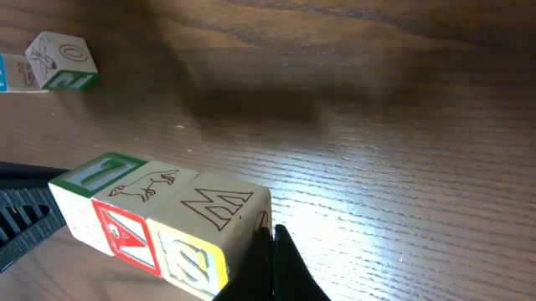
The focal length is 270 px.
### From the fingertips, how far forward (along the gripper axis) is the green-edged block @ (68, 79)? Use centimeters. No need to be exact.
Close to 13 cm.

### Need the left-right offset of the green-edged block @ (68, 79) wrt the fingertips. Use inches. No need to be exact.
That's 6 in left.

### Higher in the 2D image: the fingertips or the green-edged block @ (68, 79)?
The green-edged block @ (68, 79) is higher in the 2D image.

